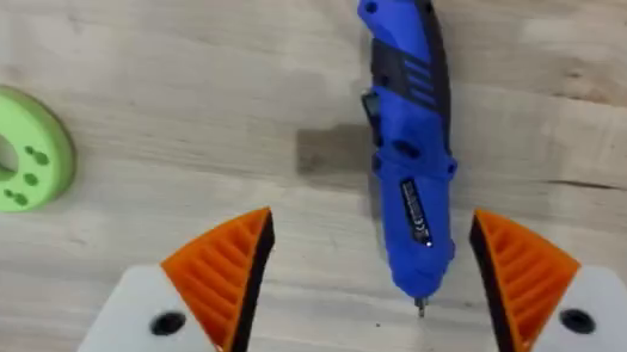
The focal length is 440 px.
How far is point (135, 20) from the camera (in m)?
0.280
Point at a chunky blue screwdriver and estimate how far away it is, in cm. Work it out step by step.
Location: (406, 100)
Opposite edges: (372, 160), (451, 153)
Apparent span = √((451 - 372)² + (160 - 153)²) = 79 px
Actual span ≈ 5.0 cm
Depth = focal length × actual span / apparent span = 440 × 5.0 / 79 = 27.8 cm
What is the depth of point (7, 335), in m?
0.383
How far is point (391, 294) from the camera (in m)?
0.357
